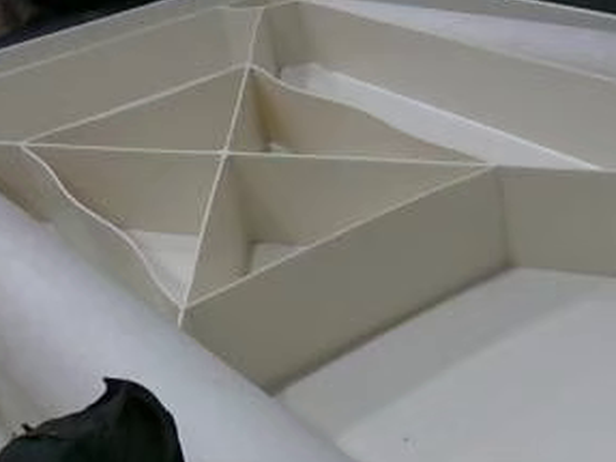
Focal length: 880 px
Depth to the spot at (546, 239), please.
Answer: ~24.3 cm
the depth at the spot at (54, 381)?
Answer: ~16.9 cm
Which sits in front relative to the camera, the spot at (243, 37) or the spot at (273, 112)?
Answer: the spot at (273, 112)
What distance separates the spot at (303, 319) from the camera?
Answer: ~22.6 cm
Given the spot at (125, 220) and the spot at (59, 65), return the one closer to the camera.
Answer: the spot at (125, 220)
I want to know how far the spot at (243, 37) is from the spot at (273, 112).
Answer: ~11.8 cm
